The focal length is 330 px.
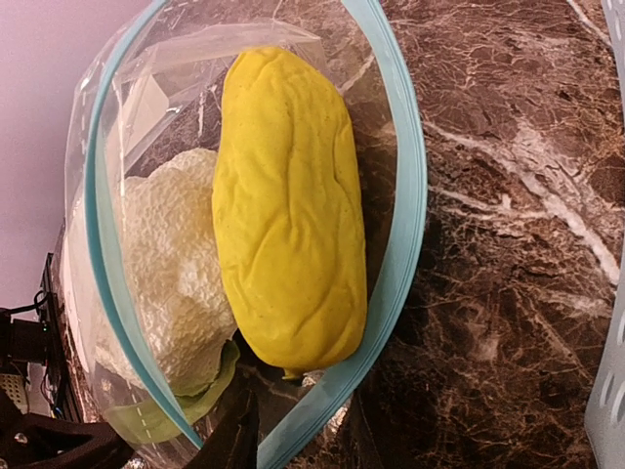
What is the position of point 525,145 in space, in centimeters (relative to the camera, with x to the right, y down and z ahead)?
(7.6, -3.1, 9.4)

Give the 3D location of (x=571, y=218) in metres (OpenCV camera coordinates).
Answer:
(0.084, -0.005, 0.081)

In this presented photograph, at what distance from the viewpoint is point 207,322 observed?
0.361ft

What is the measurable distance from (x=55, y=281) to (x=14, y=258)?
6.87 inches

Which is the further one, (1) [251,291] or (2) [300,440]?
(2) [300,440]

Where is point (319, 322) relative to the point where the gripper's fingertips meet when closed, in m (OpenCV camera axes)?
(0.004, -0.029, -0.007)

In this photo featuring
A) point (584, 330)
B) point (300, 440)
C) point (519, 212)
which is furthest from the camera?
point (300, 440)

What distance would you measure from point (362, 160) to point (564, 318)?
0.10m

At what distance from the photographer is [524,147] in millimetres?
94

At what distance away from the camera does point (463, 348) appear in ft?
0.31

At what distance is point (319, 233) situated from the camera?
0.297 feet

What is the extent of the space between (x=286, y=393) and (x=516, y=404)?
0.294ft

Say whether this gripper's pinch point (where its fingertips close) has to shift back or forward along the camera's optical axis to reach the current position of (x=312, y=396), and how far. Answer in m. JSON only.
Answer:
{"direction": "forward", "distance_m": 0.026}

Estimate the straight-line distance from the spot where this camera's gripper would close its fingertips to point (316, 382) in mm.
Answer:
28

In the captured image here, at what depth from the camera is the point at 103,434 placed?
0.323 feet

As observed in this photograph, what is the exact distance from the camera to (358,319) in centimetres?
9.4

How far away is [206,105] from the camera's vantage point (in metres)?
0.23

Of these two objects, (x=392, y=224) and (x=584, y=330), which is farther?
(x=392, y=224)

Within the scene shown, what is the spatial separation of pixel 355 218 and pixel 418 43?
0.09m

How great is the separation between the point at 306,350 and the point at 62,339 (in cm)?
43.2

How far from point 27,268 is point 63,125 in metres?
0.30

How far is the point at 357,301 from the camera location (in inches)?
3.73

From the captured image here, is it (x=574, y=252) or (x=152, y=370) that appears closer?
(x=574, y=252)

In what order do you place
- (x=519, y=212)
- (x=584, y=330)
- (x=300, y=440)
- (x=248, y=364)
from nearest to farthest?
(x=584, y=330), (x=519, y=212), (x=300, y=440), (x=248, y=364)

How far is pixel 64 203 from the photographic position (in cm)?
50.6

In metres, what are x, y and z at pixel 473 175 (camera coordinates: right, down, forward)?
(0.059, -0.021, 0.105)

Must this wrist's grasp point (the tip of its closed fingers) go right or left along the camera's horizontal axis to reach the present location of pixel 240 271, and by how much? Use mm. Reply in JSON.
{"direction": "left", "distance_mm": 17}
